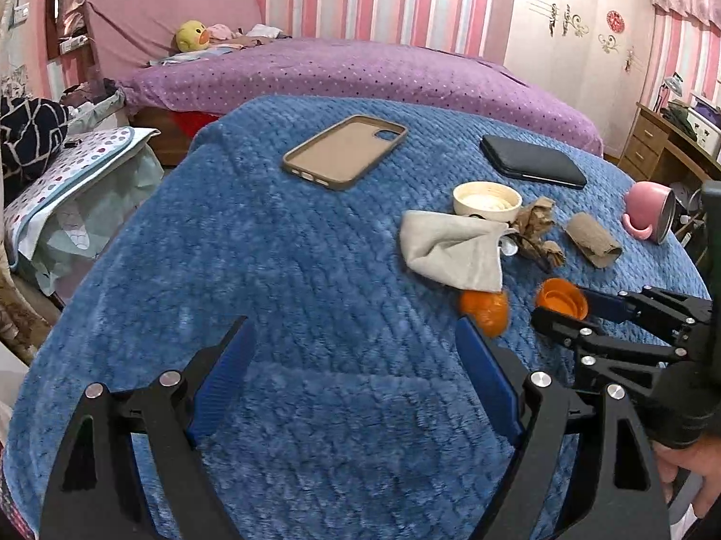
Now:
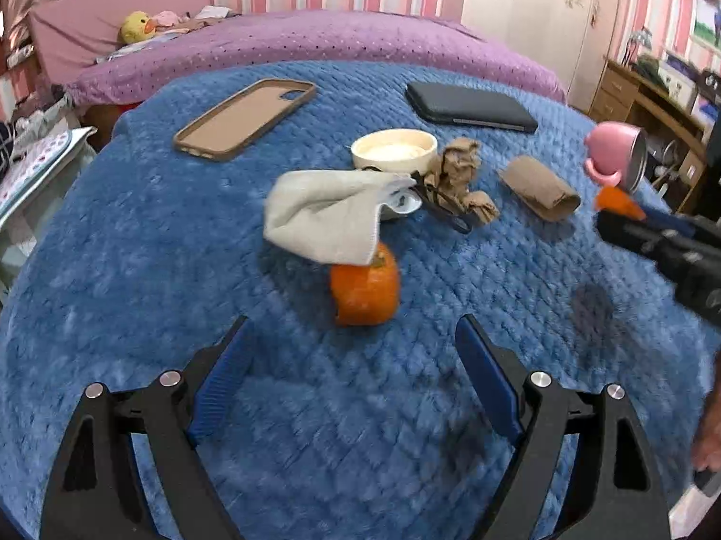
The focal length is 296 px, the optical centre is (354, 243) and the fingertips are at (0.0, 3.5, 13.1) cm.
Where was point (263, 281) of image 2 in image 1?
[403, 301]
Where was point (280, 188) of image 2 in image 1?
[412, 225]
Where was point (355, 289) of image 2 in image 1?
[484, 309]
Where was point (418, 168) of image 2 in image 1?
[510, 219]
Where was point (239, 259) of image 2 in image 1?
[382, 281]
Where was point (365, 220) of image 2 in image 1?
[491, 259]
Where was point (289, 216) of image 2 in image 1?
[427, 250]
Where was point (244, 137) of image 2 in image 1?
[356, 171]
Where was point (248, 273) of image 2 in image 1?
[391, 293]
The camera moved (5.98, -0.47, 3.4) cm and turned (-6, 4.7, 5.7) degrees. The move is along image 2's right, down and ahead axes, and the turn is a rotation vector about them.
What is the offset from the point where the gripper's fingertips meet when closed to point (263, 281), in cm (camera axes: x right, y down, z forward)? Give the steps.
Same point in image 1: (403, 301)
Lens distortion: small
Without the rotation = (403, 301) rotated by (6, -4.7, -5.7) degrees = (382, 265)
Disparity in x = 382 - 263 = 119 px
Pixels from centre = 382 - 354 = 28 px
Depth = (focal length · move right - pixels from centre · move ahead) / disparity = (296 · 5.98 - 28 · 3.4) / 119 = (1770.08 - 95.2) / 119 = 1674.88 / 119 = 14.1 cm
Right of the camera ≈ -4.5 cm
Down from the camera ≈ 1.9 cm
From the fingertips = (right, down, depth) - fingertips = (-4.5, 1.9, 14.1) - (0.0, 3.5, 13.1) = (-4.5, -1.6, 1.0) cm
Between the fingers? maybe
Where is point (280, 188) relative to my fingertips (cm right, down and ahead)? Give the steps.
Same point in image 1: (412, 225)
Lens distortion: small
Without the rotation = (412, 225) rotated by (6, -4.7, -5.7) degrees = (384, 190)
Disparity in x = 384 - 280 = 104 px
Pixels from centre = 384 - 354 = 30 px
Depth = (focal length · move right - pixels from centre · move ahead) / disparity = (296 · 5.98 - 30 · 3.4) / 104 = (1770.08 - 102) / 104 = 1668.08 / 104 = 16.0 cm
Right of the camera ≈ -4.2 cm
Down from the camera ≈ -3.1 cm
From the fingertips = (right, down, depth) - fingertips = (-4.2, -3.1, 16.0) - (0.0, 3.5, 13.1) = (-4.2, -6.6, 2.9) cm
Between the fingers? no
